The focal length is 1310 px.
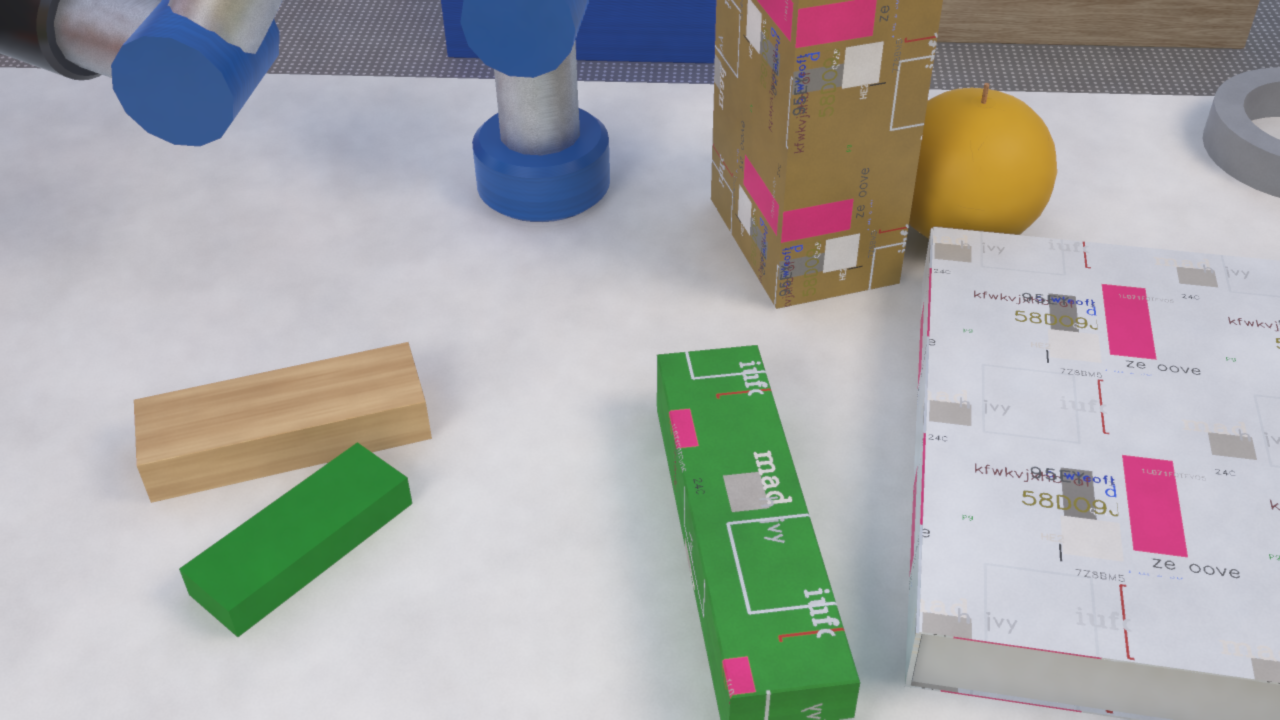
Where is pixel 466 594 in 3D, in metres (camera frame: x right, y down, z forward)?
(-0.069, 0.093, 0.519)

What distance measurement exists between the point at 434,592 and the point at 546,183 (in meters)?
0.249

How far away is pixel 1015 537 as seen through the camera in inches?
19.44

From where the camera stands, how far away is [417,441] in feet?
1.909

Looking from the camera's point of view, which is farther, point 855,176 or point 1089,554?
point 855,176

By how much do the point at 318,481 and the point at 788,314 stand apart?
0.792 ft

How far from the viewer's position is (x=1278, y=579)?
0.478m

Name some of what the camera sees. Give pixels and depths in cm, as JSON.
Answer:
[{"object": "block", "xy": [278, 421], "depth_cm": 56.0}, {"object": "book", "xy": [1097, 478], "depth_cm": 51.6}]

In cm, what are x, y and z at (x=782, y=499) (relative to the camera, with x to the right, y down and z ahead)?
(5.5, 5.4, 50.7)

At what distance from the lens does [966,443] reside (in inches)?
20.91

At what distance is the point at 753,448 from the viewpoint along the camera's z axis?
528mm

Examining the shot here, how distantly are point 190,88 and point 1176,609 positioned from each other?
459 millimetres

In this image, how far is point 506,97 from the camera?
2.212 feet

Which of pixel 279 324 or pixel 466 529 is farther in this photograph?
pixel 279 324

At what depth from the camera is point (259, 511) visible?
531 mm

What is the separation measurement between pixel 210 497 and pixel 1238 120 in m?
0.576

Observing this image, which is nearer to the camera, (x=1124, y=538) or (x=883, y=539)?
(x=1124, y=538)

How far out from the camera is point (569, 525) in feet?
1.789
